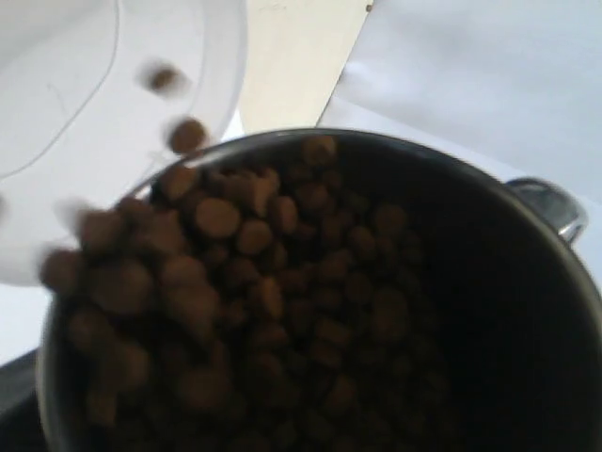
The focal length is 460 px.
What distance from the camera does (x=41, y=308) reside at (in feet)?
1.025

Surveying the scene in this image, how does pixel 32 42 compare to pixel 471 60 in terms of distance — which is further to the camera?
pixel 471 60

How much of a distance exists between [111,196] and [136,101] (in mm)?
69

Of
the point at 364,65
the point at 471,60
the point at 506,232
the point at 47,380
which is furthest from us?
the point at 364,65

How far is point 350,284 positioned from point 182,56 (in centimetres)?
27.9

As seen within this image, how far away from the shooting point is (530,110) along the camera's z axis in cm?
46.8

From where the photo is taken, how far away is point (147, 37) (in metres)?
0.301

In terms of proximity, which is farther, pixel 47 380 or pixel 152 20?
pixel 152 20

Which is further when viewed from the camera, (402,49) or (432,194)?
(402,49)

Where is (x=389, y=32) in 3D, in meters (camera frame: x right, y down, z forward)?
(0.105, -0.205, 0.548)

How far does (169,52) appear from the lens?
32.2cm

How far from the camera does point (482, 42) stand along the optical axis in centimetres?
50.2

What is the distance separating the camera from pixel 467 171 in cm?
9.8

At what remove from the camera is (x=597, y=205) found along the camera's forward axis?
427mm

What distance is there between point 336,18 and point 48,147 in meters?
0.351

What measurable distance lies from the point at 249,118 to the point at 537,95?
0.288 meters

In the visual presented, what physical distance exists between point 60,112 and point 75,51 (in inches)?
1.41

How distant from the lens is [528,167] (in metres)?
0.458

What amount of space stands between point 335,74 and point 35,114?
375 millimetres

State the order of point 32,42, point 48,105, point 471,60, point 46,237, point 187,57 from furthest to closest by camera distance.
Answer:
point 471,60, point 187,57, point 46,237, point 48,105, point 32,42

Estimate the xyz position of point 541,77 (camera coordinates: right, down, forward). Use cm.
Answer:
(24.2, -13.0, 47.0)

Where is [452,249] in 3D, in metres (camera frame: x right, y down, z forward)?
(0.034, 0.009, 0.104)

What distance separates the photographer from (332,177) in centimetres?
10.7
